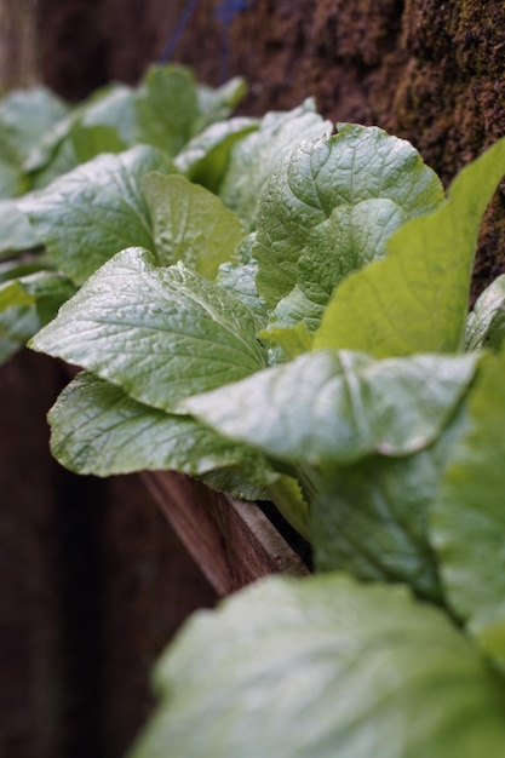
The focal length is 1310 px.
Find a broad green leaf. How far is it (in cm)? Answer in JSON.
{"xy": [338, 406], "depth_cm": 68.9}
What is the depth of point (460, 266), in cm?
76.8
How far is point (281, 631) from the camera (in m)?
0.648
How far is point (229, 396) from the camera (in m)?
0.707
